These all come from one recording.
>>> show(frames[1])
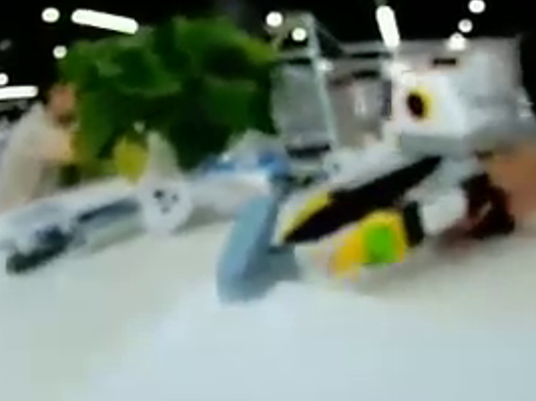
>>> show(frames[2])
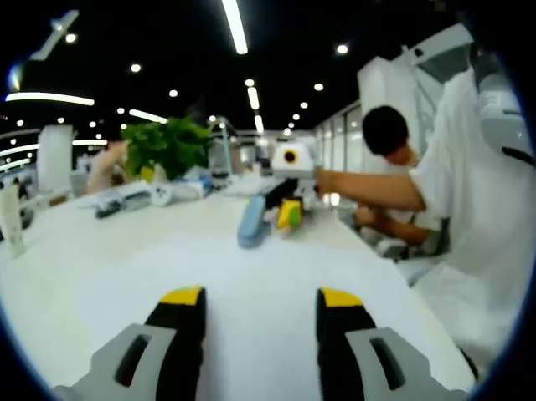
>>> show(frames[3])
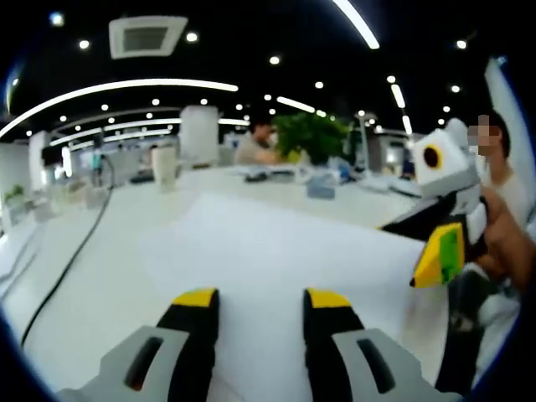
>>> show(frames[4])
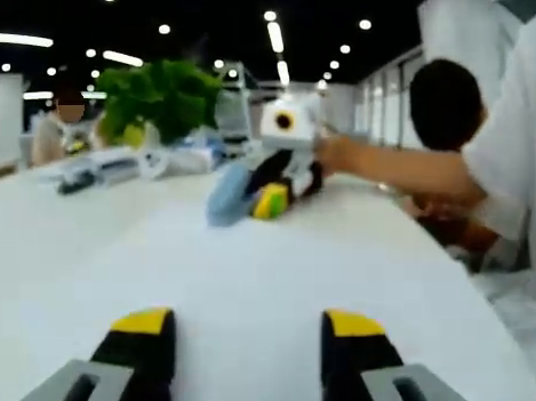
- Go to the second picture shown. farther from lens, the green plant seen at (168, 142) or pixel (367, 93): pixel (367, 93)
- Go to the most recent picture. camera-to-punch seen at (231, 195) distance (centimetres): 22.9
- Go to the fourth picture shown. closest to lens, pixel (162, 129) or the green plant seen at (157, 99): green plant seen at (157, 99)
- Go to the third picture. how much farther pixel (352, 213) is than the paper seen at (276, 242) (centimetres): 9.4
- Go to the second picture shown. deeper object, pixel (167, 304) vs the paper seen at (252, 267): paper seen at (252, 267)
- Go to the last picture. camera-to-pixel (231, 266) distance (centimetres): 17.4
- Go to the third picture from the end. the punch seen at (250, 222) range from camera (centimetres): 21.2
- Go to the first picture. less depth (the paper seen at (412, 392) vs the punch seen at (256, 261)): paper
